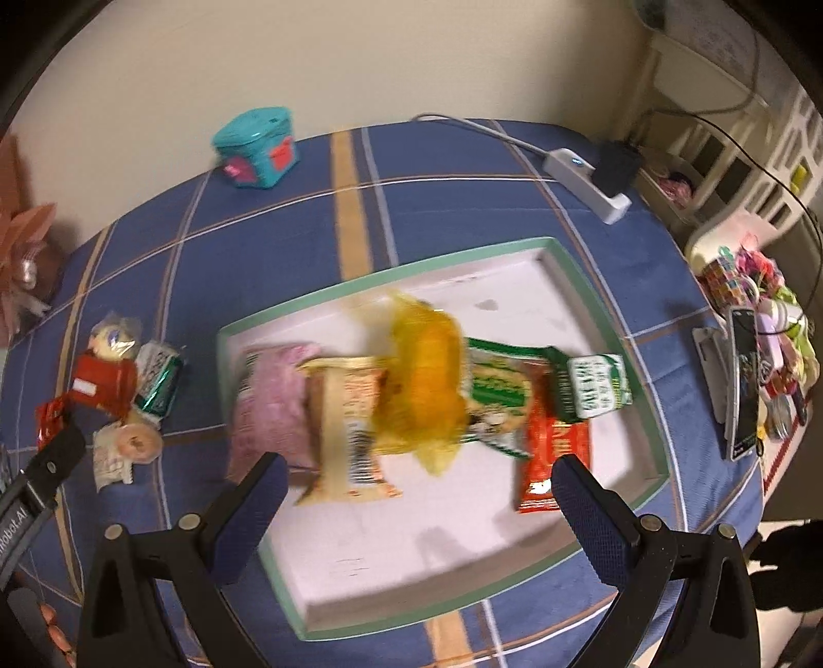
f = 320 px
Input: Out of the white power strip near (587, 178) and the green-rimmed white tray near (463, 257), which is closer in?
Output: the green-rimmed white tray
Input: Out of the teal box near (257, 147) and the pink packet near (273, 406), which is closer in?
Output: the pink packet
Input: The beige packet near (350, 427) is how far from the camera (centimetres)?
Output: 17.2 centimetres
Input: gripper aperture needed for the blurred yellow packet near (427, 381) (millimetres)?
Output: 49 millimetres
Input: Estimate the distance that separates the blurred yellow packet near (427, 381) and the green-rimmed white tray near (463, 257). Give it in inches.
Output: 4.6 inches
